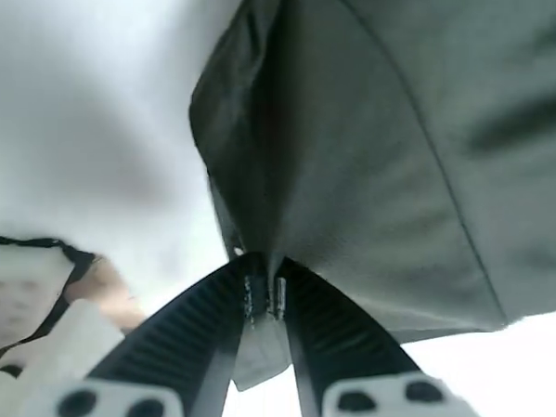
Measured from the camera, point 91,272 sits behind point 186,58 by 3 centimeters.
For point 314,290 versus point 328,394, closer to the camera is point 328,394.
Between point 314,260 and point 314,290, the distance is 4 centimeters.
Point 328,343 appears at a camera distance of 10 centimeters.
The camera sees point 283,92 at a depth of 13 centimeters.
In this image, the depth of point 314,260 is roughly 15 centimeters.
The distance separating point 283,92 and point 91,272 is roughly 10 centimeters.
